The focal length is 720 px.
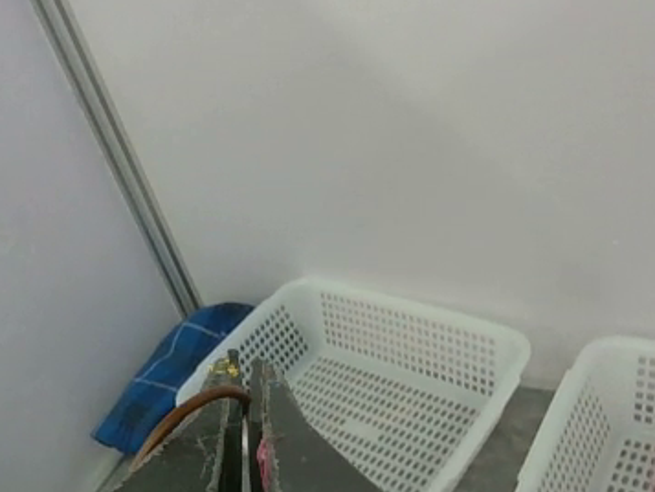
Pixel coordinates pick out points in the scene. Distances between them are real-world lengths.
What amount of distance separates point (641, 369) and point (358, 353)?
346mm

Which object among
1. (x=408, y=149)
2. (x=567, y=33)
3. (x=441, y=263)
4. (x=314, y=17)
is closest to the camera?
(x=567, y=33)

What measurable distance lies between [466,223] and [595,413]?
0.771 feet

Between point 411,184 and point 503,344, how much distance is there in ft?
0.658

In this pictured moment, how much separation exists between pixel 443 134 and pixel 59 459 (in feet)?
2.092

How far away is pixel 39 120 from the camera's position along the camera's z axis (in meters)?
0.857

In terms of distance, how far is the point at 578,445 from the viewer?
2.344ft

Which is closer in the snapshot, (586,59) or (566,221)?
(586,59)

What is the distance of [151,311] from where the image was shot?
104.7 centimetres

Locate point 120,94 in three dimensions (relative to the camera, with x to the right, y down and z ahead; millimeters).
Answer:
(-269, -195, 913)

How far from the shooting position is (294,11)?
734mm

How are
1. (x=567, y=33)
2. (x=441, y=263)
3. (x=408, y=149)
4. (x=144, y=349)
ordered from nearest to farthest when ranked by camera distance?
(x=567, y=33), (x=408, y=149), (x=441, y=263), (x=144, y=349)

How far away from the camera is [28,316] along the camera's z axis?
85.8 centimetres

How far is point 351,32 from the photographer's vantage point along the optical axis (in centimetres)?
72.1

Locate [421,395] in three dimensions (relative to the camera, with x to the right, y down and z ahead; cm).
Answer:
(11.2, 18.3, 88.2)

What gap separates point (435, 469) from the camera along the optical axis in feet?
2.594

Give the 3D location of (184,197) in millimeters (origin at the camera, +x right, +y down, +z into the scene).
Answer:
(-199, -67, 982)

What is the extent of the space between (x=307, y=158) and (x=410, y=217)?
13.7 cm

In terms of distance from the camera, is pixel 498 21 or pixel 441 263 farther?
pixel 441 263

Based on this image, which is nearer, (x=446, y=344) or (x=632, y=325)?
(x=632, y=325)

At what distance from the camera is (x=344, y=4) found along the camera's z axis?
2.319ft

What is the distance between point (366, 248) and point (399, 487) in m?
0.283

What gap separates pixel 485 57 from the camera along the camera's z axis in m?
0.680
